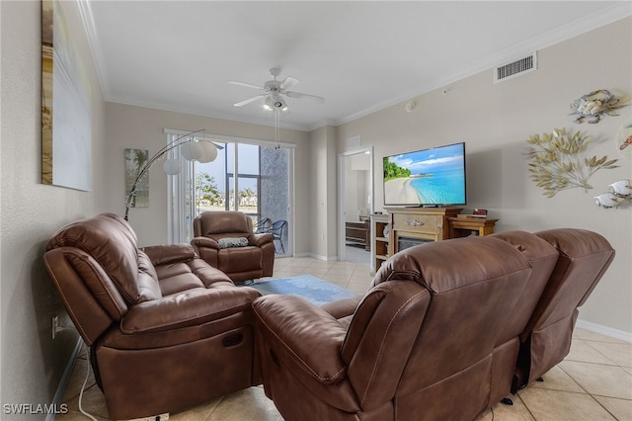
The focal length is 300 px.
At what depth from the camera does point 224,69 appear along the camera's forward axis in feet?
12.2

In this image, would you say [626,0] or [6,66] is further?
[626,0]

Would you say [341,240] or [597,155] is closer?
[597,155]

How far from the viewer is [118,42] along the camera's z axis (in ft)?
10.3

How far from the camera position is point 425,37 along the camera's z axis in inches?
118

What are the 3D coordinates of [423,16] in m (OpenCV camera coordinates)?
(0.95, -1.72, 2.67)

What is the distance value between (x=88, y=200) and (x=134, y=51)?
1688mm

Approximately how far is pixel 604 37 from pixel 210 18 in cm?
347

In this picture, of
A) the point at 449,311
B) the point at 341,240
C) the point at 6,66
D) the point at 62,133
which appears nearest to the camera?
the point at 449,311

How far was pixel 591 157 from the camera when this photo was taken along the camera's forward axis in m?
2.70

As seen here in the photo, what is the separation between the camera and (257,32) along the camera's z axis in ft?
9.58

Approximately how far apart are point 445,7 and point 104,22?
3.06m

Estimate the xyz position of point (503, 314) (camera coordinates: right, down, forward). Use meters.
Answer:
(0.71, 0.40, 1.14)

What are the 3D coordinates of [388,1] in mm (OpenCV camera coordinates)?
(596, -1714, 2475)

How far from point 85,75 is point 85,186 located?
0.98 meters

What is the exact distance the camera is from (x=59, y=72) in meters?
1.67

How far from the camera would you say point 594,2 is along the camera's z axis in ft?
8.18

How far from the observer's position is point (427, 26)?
9.24 feet

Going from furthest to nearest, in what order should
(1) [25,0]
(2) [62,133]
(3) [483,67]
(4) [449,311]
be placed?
1. (3) [483,67]
2. (2) [62,133]
3. (1) [25,0]
4. (4) [449,311]

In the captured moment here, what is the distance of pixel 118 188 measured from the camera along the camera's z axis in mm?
4645

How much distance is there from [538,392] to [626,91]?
2.53 m

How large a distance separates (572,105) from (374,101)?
2.65m

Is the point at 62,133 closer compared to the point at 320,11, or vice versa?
the point at 62,133
